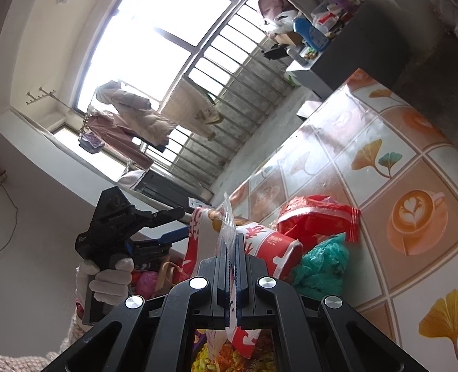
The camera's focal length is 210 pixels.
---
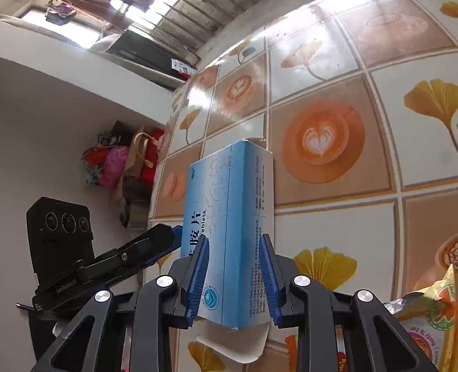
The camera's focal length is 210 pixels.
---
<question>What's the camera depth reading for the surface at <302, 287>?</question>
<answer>71 millimeters.</answer>
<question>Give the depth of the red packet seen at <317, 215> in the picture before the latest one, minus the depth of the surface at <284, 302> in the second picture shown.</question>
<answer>134 millimeters.</answer>
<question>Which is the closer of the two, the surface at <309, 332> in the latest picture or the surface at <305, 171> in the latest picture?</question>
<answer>The surface at <309, 332> in the latest picture.</answer>
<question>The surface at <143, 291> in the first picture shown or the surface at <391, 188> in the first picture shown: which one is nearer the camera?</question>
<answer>The surface at <391, 188> in the first picture shown.</answer>
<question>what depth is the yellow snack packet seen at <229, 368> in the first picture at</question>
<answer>143 millimeters.</answer>
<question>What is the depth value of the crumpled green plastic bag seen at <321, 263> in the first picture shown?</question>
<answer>158 millimeters.</answer>
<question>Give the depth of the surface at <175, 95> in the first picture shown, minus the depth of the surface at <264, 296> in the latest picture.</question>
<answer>1962 millimeters.</answer>
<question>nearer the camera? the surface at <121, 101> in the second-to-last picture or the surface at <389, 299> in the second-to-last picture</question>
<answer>The surface at <389, 299> in the second-to-last picture.</answer>
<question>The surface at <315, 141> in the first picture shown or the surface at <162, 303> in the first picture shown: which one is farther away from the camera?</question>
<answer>The surface at <315, 141> in the first picture shown.</answer>
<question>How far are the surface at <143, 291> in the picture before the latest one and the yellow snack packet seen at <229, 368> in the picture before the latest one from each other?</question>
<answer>1377 millimeters.</answer>
